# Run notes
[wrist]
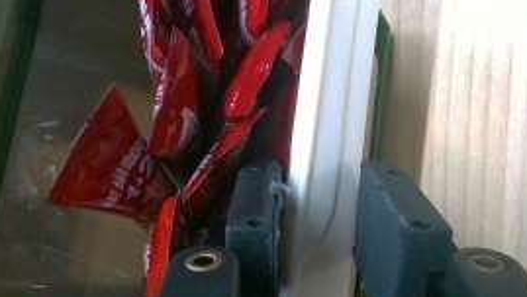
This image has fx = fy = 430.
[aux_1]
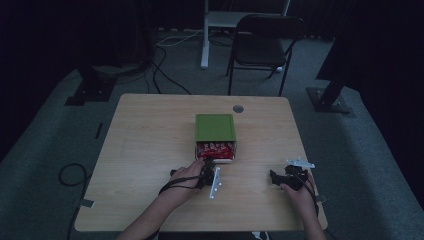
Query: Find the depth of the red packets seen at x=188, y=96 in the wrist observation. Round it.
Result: 10 centimeters.
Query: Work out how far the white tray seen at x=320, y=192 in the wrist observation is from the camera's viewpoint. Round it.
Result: 9 centimeters.
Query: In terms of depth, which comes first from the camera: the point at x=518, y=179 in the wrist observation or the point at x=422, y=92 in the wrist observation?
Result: The point at x=518, y=179 in the wrist observation.
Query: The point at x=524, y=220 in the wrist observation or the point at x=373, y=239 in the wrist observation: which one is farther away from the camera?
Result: The point at x=524, y=220 in the wrist observation.
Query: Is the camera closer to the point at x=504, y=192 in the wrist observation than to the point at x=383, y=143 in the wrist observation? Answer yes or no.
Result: Yes.
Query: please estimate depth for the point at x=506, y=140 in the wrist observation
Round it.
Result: 12 centimeters.
